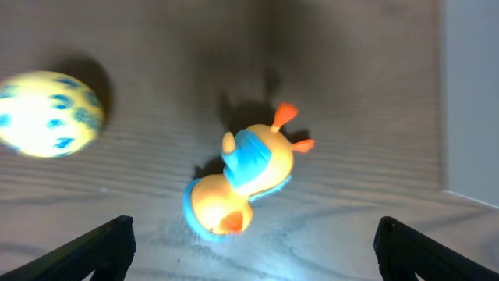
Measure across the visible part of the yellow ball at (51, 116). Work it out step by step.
Real size ~ 6.1 cm
Opposite edges: (51, 72), (51, 156)
Apparent size = 156 - 72 = 84 px
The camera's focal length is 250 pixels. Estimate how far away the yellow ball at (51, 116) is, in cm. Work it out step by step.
Distance = focal length * real size / apparent size = 250 * 6.1 / 84 = 18.2 cm
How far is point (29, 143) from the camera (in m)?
0.171
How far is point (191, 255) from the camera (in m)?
0.237
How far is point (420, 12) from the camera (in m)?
0.235
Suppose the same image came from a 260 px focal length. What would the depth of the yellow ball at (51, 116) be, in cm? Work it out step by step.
Distance = focal length * real size / apparent size = 260 * 6.1 / 84 = 18.9 cm
